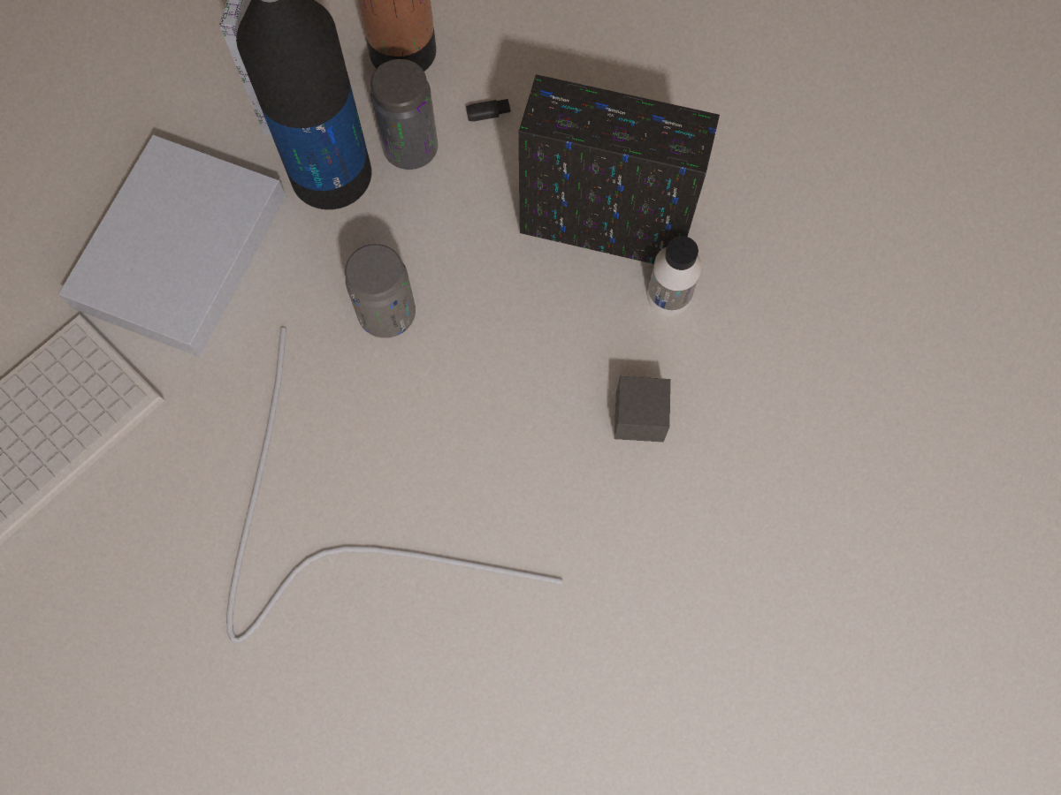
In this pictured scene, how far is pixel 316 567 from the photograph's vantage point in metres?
1.042

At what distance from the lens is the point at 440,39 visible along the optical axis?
1240mm

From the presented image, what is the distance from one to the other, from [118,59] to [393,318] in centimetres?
47.4

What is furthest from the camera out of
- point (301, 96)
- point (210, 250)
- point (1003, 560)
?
point (210, 250)

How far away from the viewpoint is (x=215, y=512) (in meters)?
1.059

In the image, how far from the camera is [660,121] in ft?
3.216

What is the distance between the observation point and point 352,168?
3.667 feet

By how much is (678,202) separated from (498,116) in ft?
0.917

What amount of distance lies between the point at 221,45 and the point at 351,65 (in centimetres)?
15.1

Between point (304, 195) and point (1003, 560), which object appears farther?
point (304, 195)

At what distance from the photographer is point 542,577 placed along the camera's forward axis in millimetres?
1033

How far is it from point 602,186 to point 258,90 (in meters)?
0.325

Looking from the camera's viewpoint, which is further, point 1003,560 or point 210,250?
point 210,250

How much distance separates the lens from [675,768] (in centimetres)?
98.3

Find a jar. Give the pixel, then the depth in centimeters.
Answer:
(404, 113), 108.6 centimeters

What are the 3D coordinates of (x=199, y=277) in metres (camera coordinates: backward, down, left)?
(-1.103, -0.121, 0.334)

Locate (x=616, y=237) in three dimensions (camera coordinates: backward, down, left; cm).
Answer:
(-111.3, -16.3, -8.8)

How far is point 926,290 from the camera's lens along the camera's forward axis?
1.139 metres
